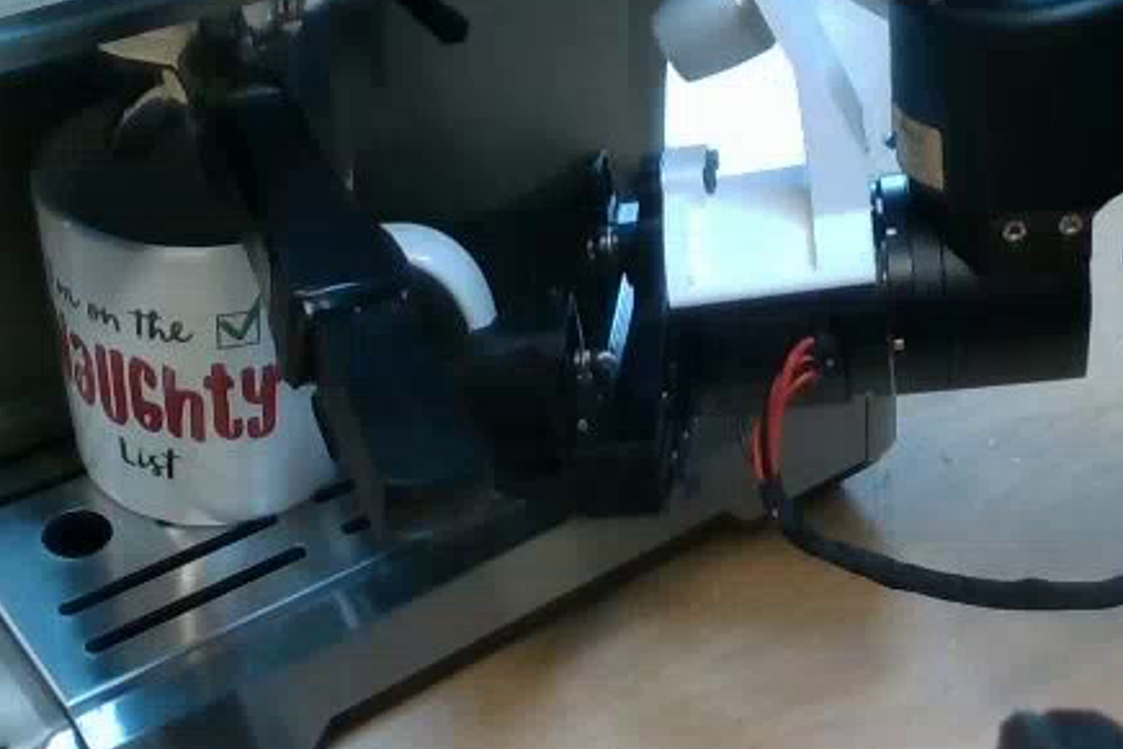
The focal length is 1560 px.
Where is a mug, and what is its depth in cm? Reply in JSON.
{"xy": [191, 431], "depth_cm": 40.5}
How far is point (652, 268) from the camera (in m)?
0.386
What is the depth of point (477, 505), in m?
0.263
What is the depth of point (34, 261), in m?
0.428
